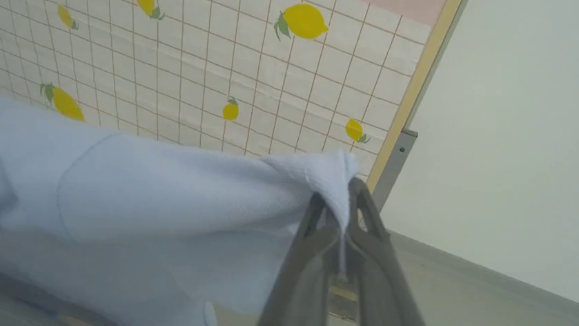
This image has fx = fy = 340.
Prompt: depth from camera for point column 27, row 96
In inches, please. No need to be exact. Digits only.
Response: 30

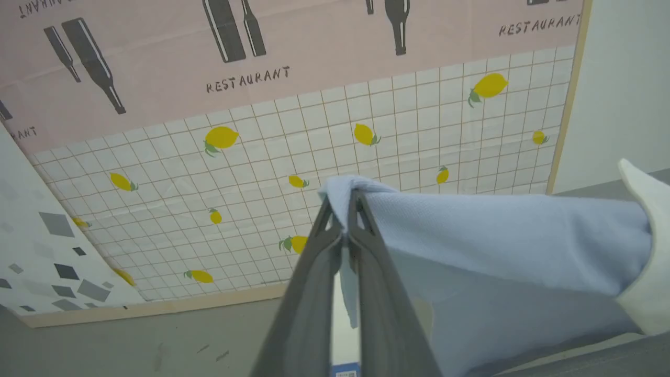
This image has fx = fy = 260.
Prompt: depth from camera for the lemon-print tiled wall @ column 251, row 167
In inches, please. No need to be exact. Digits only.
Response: 24

